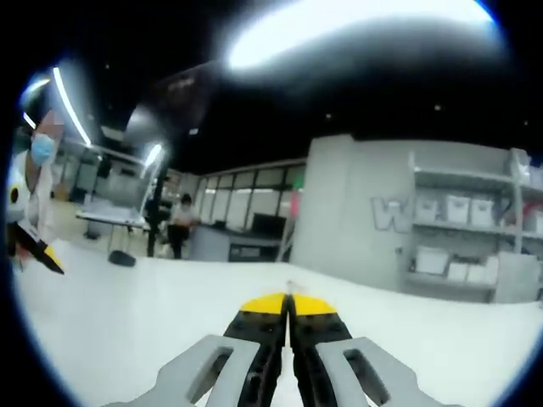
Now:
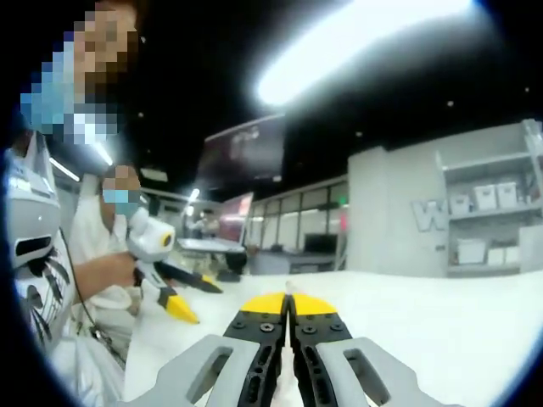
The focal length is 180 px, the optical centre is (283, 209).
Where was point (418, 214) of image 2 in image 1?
[378, 211]
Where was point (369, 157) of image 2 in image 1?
[335, 143]
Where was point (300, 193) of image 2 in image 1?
[257, 170]
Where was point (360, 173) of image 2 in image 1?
[322, 158]
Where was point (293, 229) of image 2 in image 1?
[244, 206]
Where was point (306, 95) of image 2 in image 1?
[281, 66]
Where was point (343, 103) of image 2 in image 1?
[319, 82]
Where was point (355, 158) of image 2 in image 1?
[319, 142]
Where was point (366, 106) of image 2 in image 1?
[343, 90]
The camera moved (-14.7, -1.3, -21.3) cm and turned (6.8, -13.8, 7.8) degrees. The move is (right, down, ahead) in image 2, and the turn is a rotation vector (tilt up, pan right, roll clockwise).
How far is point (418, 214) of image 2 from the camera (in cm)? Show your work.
Same point in image 1: (378, 211)
Lens distortion: too large to triangulate
Depth ≈ 257.3 cm
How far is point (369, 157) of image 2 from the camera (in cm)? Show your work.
Same point in image 1: (335, 143)
Lens distortion: too large to triangulate
Depth ≈ 351.0 cm
